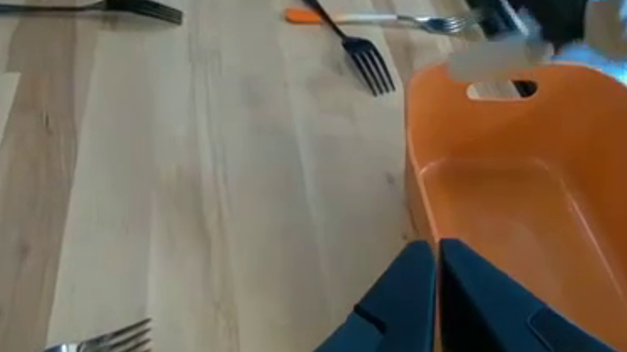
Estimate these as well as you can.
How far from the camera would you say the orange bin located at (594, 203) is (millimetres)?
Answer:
Roughly 332 mm from the viewpoint.
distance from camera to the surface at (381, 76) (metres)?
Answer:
About 0.424 m from the camera.
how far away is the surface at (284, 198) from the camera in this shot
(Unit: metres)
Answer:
That's 0.342 m.
